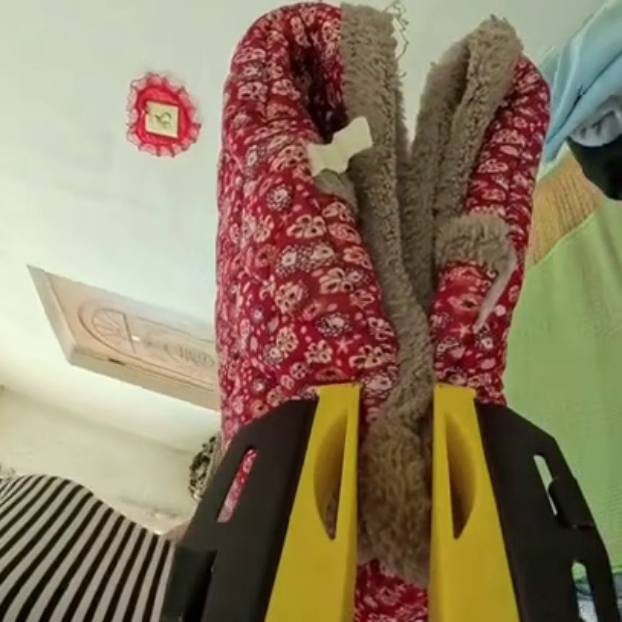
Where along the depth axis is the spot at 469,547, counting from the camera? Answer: 2.5 inches
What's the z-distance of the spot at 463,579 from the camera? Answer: 2.3 inches
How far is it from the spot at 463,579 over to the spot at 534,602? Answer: 0.5 inches
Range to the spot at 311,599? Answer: 2.4 inches
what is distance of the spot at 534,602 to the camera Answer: 2.0 inches
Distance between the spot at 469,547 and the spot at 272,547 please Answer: 1.4 inches
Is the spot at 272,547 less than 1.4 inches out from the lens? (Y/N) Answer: N
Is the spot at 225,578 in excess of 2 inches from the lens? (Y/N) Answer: Y
